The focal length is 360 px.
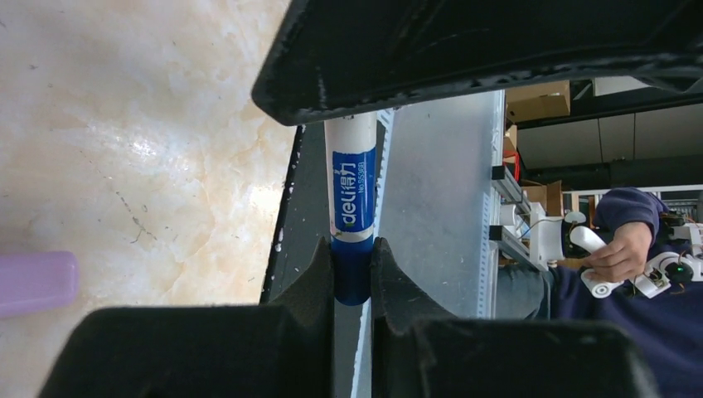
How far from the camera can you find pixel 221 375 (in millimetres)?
31

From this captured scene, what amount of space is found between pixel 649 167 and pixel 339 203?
5003mm

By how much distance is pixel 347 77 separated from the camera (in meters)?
0.079

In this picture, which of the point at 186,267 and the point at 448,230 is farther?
the point at 448,230

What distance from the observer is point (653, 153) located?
3893 millimetres

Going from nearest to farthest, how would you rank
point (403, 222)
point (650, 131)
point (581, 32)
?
point (581, 32) → point (403, 222) → point (650, 131)

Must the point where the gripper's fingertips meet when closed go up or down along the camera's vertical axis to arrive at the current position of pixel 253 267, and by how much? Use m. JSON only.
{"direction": "down", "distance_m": 0.029}

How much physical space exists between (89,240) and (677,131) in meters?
4.961

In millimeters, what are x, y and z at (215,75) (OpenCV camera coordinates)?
(-92, -80, 232)

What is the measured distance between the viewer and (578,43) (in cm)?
6.4

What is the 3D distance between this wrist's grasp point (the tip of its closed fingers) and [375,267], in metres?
0.039

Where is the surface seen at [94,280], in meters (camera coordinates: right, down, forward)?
(-0.128, 0.040, 0.173)

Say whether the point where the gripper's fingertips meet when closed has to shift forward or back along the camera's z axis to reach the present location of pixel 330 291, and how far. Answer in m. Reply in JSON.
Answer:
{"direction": "back", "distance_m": 0.057}

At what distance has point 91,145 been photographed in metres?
0.174

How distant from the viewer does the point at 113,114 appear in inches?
7.19

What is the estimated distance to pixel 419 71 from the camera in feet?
0.247

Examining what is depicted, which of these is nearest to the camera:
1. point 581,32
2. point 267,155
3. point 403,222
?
point 581,32

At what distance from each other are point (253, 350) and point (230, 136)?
0.227 meters

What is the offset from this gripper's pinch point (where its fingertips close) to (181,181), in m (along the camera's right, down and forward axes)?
(-0.104, -0.030, 0.061)

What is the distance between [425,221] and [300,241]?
228mm

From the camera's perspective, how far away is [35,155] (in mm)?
157

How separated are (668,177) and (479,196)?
4.377m

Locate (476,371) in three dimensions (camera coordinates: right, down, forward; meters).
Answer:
(0.011, 0.016, 0.032)

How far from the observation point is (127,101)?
0.618ft

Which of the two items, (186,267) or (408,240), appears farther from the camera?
(408,240)

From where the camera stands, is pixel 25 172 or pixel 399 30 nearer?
pixel 399 30

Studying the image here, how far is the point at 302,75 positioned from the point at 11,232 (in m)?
0.156
